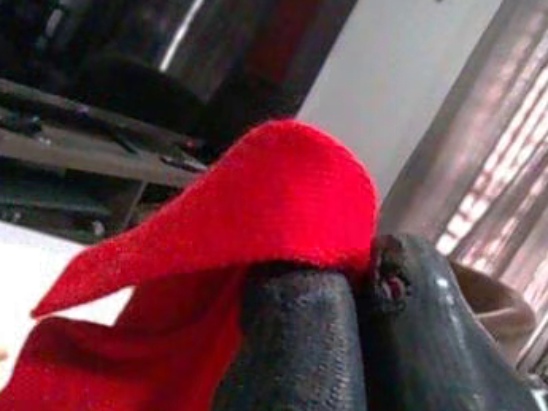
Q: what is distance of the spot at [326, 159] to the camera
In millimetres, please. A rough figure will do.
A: 86
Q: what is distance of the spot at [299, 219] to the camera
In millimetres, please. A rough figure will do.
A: 80
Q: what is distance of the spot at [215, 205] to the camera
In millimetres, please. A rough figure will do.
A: 87
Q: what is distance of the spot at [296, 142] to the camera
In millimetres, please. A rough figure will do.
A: 86
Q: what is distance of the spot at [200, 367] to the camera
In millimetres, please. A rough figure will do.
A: 109
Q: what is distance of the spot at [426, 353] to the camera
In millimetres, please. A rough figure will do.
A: 66
